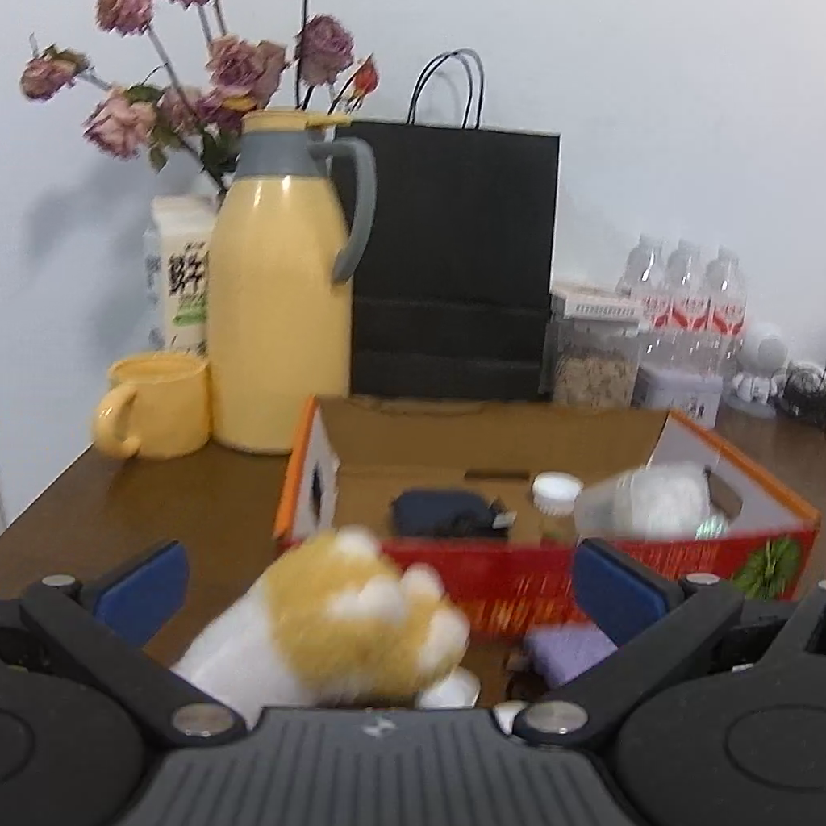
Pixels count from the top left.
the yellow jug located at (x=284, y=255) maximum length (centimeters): 31
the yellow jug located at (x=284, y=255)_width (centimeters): 13
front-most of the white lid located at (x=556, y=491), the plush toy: plush toy
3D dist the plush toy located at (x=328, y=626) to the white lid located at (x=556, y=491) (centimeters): 31
